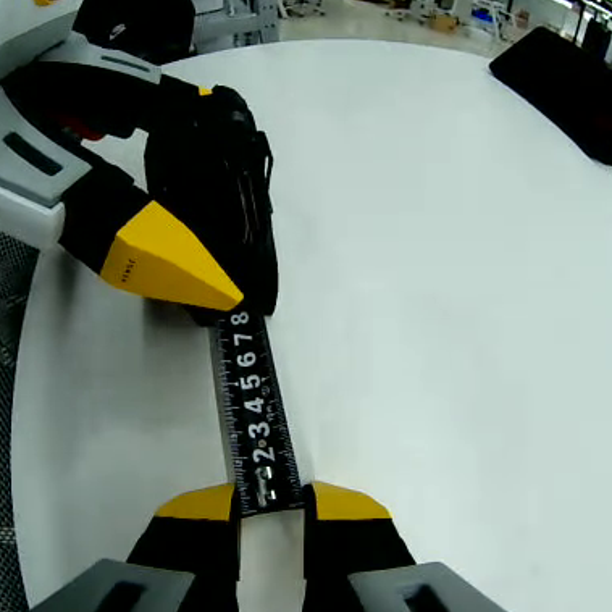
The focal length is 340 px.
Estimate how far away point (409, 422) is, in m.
0.131
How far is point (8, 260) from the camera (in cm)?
20.1
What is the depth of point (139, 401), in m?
0.144
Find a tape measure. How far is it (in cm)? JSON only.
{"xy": [267, 485], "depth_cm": 10.4}
